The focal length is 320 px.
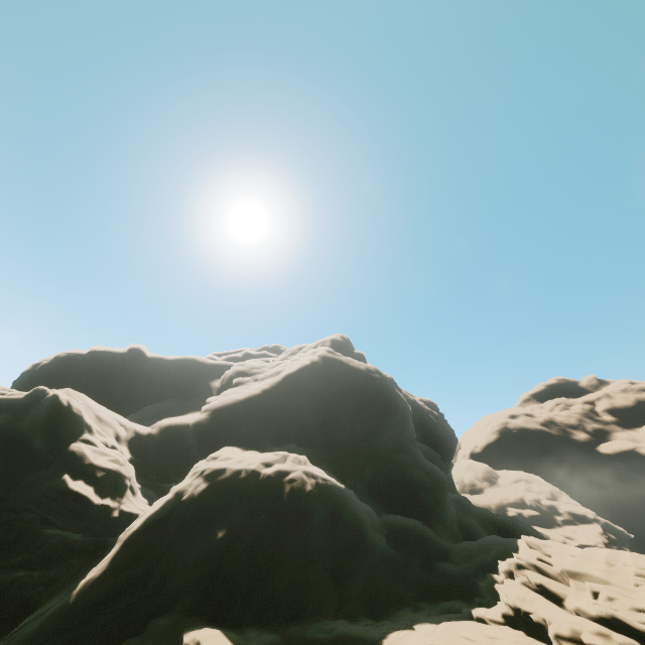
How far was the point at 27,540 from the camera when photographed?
14.7 meters

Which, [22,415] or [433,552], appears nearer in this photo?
[22,415]

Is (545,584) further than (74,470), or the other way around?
(74,470)

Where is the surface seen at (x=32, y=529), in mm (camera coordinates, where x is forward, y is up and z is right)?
(14828, -9522, -13322)

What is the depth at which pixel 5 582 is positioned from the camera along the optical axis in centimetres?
1571

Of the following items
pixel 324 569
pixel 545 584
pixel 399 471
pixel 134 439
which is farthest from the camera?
pixel 399 471

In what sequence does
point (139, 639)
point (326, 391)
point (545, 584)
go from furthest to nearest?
1. point (326, 391)
2. point (545, 584)
3. point (139, 639)

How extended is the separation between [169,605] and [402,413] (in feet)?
96.1

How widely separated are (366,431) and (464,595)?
50.4ft

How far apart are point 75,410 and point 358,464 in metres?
21.2

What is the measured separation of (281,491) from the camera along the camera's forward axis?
16.0m

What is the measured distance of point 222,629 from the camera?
11367 millimetres

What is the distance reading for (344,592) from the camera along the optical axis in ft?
49.8

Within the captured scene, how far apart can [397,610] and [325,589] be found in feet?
15.9

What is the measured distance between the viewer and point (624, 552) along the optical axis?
13.5m

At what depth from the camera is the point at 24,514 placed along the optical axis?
14.6 metres

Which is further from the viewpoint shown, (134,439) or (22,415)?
(134,439)

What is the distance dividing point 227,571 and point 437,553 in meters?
15.5

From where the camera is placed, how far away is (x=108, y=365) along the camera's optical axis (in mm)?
40812

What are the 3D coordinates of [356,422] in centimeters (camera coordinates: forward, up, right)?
(3134, -975, 328)

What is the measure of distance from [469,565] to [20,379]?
49.9m

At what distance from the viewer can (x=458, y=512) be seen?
31172 millimetres

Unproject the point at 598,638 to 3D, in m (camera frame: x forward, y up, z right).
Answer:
(9.52, -9.33, 8.14)
